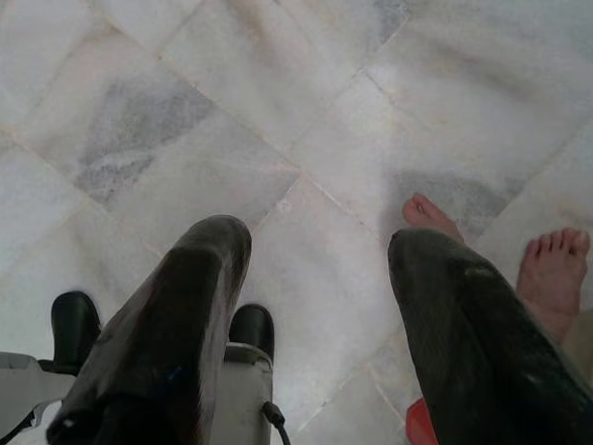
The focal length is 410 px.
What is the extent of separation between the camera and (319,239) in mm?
668

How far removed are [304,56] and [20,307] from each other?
0.638 m

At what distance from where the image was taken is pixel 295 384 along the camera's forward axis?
65.3 centimetres

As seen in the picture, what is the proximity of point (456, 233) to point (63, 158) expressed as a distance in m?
0.642

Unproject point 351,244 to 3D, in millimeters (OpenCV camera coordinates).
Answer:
(89, 36, 668)

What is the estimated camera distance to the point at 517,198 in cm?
67.7

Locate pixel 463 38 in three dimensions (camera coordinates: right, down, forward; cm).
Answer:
(28.7, -31.6, 69.3)

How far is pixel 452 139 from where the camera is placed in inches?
26.84

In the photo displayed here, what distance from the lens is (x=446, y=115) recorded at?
0.684 meters

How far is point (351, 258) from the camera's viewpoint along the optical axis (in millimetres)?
665

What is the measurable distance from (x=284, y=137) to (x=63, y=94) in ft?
1.285

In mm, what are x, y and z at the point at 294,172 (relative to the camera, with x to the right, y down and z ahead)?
(-4, -84, 674)

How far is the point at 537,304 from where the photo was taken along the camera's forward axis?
630mm

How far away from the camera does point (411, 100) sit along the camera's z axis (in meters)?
0.684

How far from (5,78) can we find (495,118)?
847 mm

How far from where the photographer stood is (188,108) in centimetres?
67.8

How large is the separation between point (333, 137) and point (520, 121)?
12.57 inches

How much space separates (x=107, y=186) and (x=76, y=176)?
5.8cm
